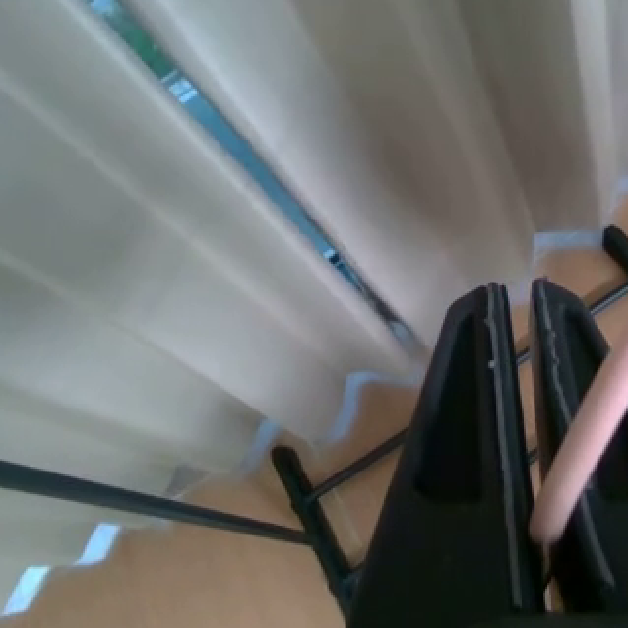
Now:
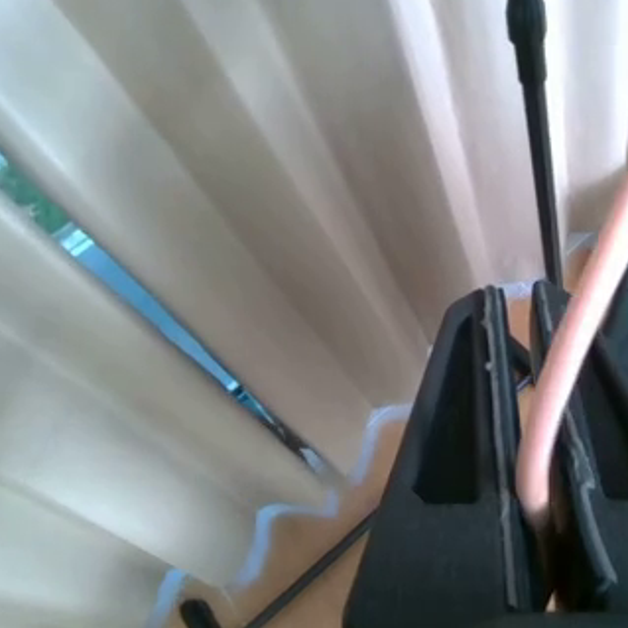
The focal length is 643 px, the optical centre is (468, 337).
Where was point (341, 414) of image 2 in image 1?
[432, 292]
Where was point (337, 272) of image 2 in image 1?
[451, 151]
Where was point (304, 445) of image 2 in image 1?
[394, 318]
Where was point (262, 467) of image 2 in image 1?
[356, 338]
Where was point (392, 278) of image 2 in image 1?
[507, 160]
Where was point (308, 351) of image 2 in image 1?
[411, 229]
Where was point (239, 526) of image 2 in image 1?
[330, 388]
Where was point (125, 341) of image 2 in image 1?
[233, 204]
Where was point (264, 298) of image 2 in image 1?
[373, 170]
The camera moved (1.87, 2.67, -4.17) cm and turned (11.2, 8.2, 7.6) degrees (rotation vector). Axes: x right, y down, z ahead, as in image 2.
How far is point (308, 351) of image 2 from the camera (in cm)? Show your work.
Match in image 1: (411, 229)
Lens distortion: small
Corrected for the turn = (411, 229) rotated by (-11.2, -8.2, -7.6) degrees = (312, 369)
Parallax in y = 369 - 351 = 18 px
Pixels from centre = 369 - 337 = 32 px
Depth = (focal length × move down - pixels from centre × move ahead) / parallax = (643 × 2.67 - 32 × (-4.17)) / 18 = (1716.81 - (-133.44)) / 18 = 1850.25 / 18 = 102.8 cm
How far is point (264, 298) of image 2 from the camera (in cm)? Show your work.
Match in image 1: (373, 170)
Lens distortion: small
Corrected for the turn = (373, 170) rotated by (-11.2, -8.2, -7.6) degrees = (267, 316)
Parallax in y = 316 - 298 = 18 px
Pixels from centre = 316 - 337 = -21 px
Depth = (focal length × move down - pixels from centre × move ahead) / parallax = (643 × 2.67 - (-21) × (-4.17)) / 18 = (1716.81 - 87.57) / 18 = 1629.24 / 18 = 90.5 cm
